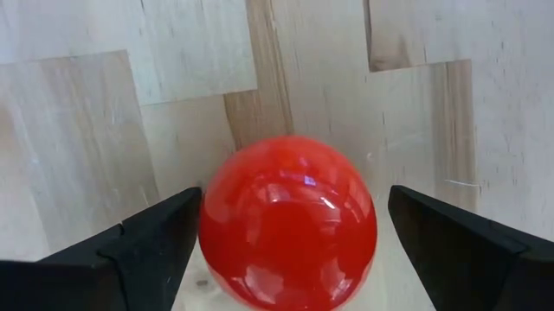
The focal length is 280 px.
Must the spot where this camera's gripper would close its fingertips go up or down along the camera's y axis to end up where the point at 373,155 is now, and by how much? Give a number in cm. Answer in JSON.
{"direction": "up", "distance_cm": 1.8}

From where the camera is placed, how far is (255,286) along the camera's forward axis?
7.8 cm

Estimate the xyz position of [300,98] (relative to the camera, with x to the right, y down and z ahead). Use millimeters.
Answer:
(10, -21, 108)

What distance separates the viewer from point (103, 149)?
102 mm

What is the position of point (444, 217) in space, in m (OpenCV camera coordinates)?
(0.047, 0.018, 0.078)

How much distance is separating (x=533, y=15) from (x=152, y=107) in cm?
15.4

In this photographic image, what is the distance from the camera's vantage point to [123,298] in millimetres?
61

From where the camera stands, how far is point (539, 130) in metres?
0.121

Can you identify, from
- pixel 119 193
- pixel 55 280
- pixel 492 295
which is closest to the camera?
pixel 55 280

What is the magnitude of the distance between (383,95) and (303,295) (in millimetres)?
79

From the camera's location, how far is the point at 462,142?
0.387ft

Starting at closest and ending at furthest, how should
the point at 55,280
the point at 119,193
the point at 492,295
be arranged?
1. the point at 55,280
2. the point at 492,295
3. the point at 119,193

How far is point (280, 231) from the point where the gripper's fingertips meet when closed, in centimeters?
3.5

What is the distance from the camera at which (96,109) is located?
0.100 meters

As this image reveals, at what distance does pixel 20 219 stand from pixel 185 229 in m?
0.065

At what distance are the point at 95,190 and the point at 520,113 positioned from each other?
6.88 inches

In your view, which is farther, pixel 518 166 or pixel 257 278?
pixel 518 166

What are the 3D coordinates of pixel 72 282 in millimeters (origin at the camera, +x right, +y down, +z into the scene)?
(-34, 22, 47)

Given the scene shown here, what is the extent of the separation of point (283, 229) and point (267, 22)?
0.073m

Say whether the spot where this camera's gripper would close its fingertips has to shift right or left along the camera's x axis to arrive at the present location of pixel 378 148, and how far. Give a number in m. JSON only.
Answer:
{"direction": "right", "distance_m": 0.031}

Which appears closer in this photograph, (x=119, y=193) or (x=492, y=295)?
(x=492, y=295)

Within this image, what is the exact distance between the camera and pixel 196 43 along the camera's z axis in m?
0.101

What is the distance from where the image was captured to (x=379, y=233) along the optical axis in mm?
120

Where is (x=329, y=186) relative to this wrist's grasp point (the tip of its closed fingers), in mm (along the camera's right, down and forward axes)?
(4, -10, -32)

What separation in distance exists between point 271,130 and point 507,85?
0.331 feet

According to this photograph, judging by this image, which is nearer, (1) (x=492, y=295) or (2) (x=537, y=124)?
(1) (x=492, y=295)

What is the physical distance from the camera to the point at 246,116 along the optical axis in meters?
0.106
